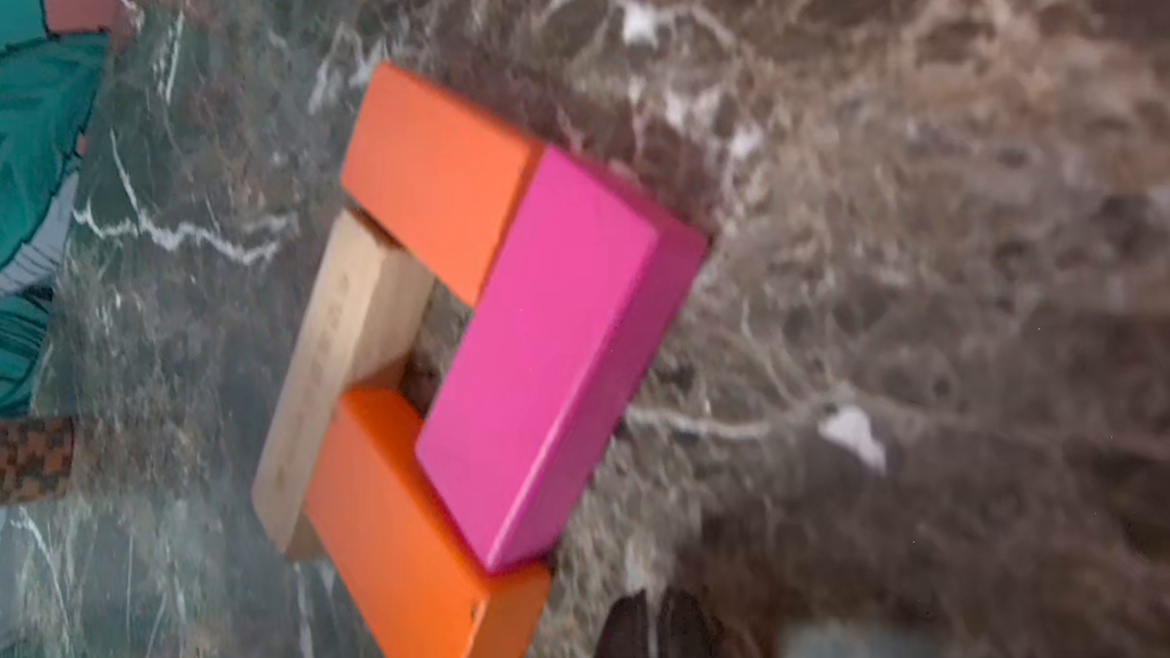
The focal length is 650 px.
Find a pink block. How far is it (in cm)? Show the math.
Location: (593, 272)
Endpoints: (465, 538), (630, 190)
Size in the image = √((630 - 465)² + (538 - 190)²) = 385 px
True size ≈ 6.2 cm
Distance from the camera = focal length × true size / size in the image = 650 × 6.2 / 385 = 10.5 cm
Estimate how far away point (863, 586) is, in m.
0.08
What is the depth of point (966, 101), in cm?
8.2
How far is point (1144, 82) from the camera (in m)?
0.07
